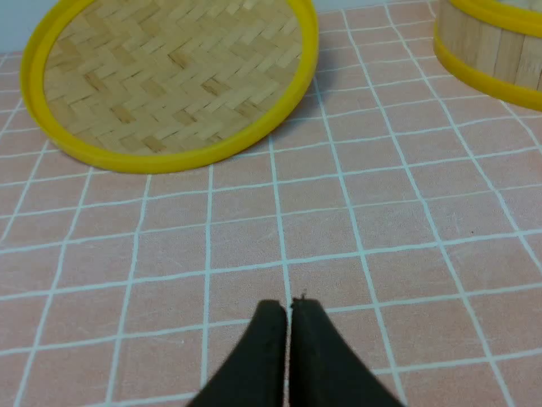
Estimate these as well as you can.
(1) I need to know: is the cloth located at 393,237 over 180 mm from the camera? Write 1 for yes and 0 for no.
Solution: 1
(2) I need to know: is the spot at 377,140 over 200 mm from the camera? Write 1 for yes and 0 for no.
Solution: 1
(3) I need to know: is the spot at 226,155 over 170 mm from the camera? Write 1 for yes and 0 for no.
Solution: 1
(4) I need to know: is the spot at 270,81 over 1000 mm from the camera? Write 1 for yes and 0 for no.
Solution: 0
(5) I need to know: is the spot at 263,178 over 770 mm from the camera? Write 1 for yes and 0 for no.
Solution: 0
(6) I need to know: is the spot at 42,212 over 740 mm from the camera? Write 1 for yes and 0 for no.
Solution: 0
